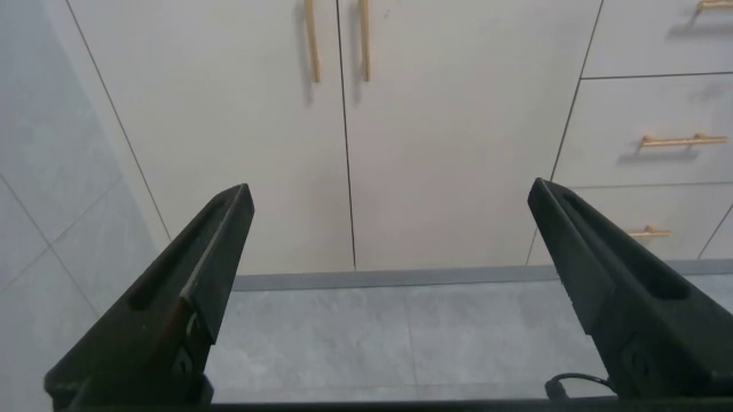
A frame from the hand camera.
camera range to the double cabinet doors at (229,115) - 0.677 metres.
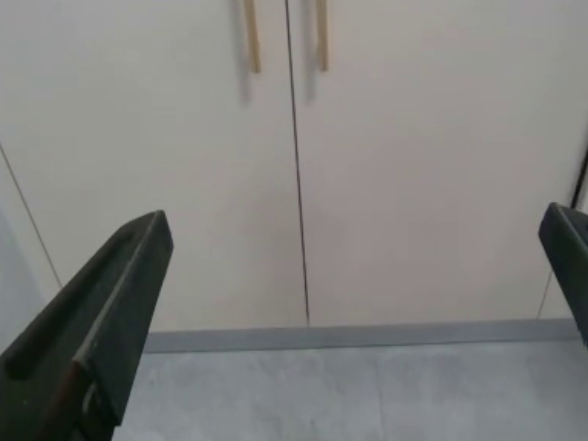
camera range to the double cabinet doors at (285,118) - 0.695 metres.
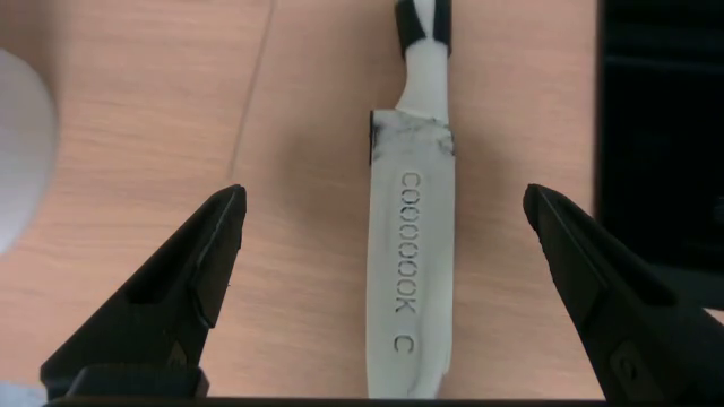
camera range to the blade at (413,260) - 0.194 metres.
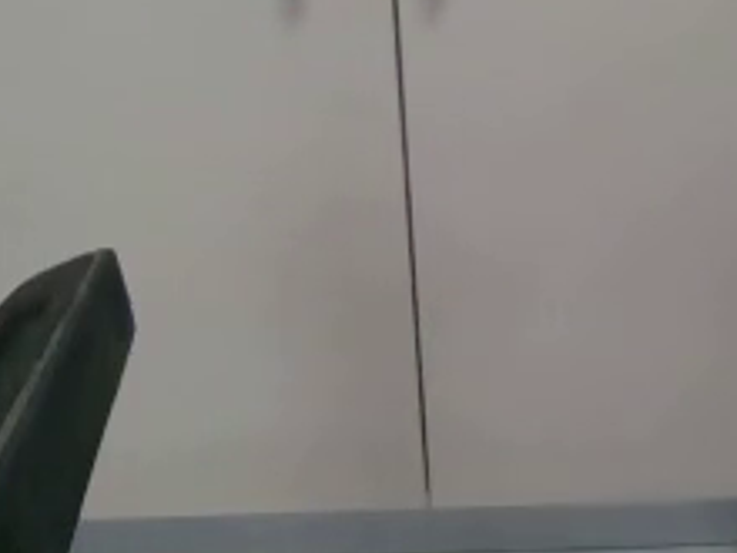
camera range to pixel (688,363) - 0.830 metres.
